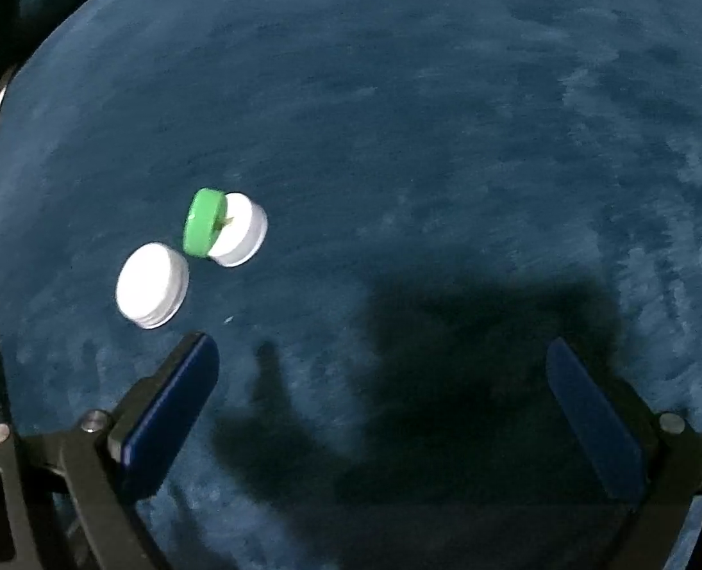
Estimate the camera's range to pixel (x=555, y=554). Answer in centimeters. Tell me briefly. Answer: Around 10.8 cm.
Estimate the camera's range to pixel (x=115, y=164). Answer in centimeters. Tell me briefly. Answer: Around 21.2 cm.
Estimate the camera's range to pixel (x=171, y=367). Answer in centimeters. Tell me briefly. Answer: Around 9.5 cm.
Estimate the camera's range to pixel (x=408, y=250). Answer in centimeters. Tell me briefly. Answer: Around 15.0 cm.
Estimate the camera's range to pixel (x=332, y=84). Answer in centimeters. Tell me briefly. Answer: Around 17.7 cm.
Estimate the camera's range to pixel (x=371, y=549). Answer in centimeters. Tell me briefly. Answer: Around 12.7 cm.
